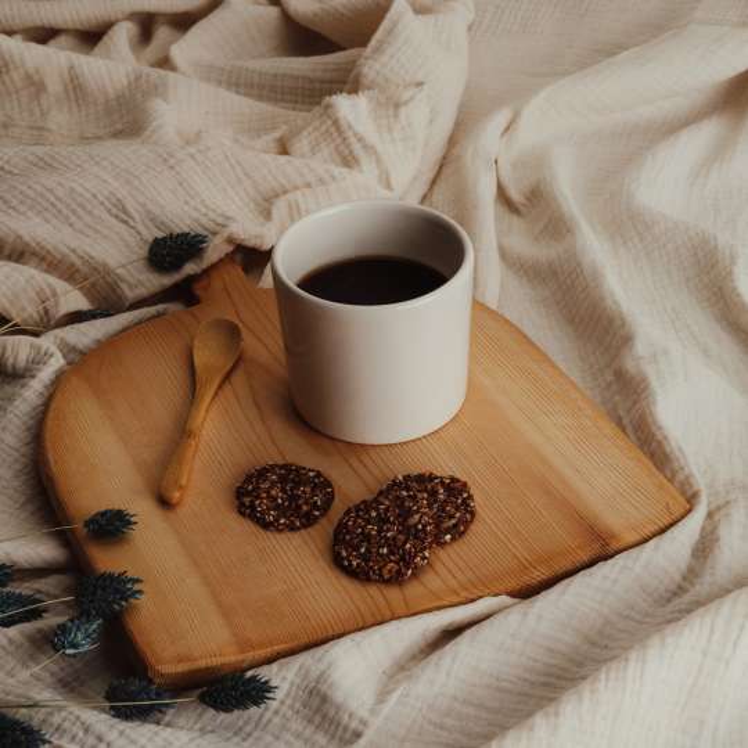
Q1. I'm wondering whether the chocolate oat cookie at (384,539) is less wide than 90 millimeters.
A1. Yes.

Q2. Need the closer of the mug rim at (367,204) and the dried plant sprig at (237,693) to the camera.
A2. The dried plant sprig.

Q3. need width of the dried plant sprig at (237,693)
Give it in millimeters.
A3. About 13 millimeters.

Q4. What's the actual width across the white ceramic mug at (377,341)? Give it in millimeters.
A4. About 78 millimeters.

Q5. How long is the mug rim at (367,204) at its longest point? Give it in millimeters.
A5. About 83 millimeters.

